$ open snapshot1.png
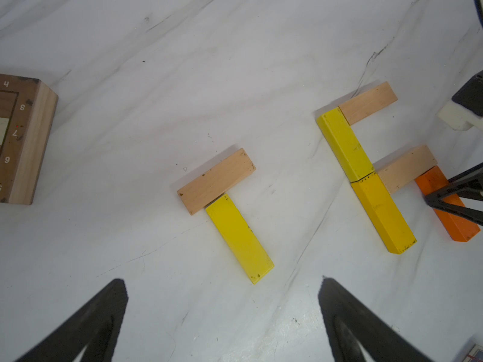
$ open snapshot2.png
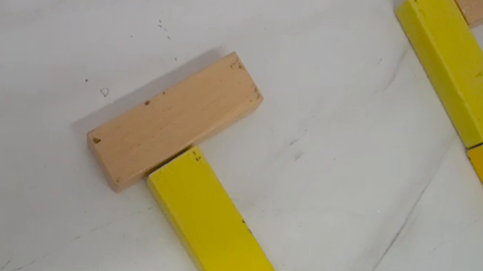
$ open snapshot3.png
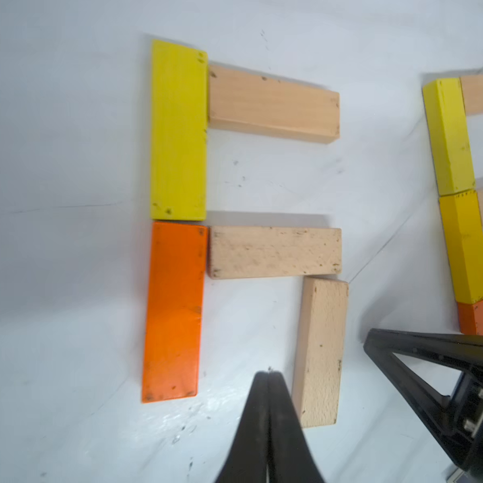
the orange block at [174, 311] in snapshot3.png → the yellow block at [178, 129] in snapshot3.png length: 0.091m
